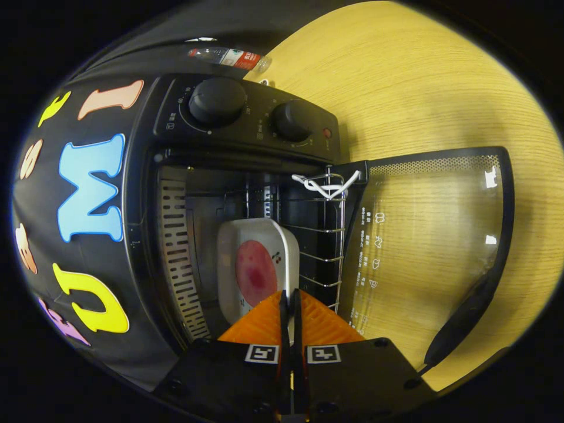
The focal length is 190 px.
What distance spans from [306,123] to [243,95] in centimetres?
5.4

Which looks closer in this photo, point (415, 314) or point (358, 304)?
point (415, 314)

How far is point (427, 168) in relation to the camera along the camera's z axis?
96mm

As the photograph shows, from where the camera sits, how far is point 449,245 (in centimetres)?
10.8

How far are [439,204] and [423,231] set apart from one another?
30 millimetres

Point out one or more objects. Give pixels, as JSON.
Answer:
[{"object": "plastic bottle", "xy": [228, 57]}, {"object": "toaster oven", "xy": [148, 205]}, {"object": "rack", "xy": [324, 234]}, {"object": "pale wood-grain desk", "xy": [413, 88]}]

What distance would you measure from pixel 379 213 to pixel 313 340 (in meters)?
0.135

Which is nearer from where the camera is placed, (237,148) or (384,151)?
(237,148)

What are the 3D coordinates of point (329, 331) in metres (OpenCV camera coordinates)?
(0.024, 0.072, 0.081)

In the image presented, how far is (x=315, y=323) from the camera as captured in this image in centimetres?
9.0

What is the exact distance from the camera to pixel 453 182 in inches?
4.07

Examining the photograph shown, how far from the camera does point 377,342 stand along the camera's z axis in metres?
0.056

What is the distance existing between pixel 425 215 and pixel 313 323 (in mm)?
127

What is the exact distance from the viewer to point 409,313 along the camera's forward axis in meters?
0.130

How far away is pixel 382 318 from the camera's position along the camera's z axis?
0.152m

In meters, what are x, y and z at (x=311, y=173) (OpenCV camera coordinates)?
(0.026, -0.039, 0.166)

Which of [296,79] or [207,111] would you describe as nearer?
[207,111]

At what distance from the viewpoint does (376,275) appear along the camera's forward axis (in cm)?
16.3
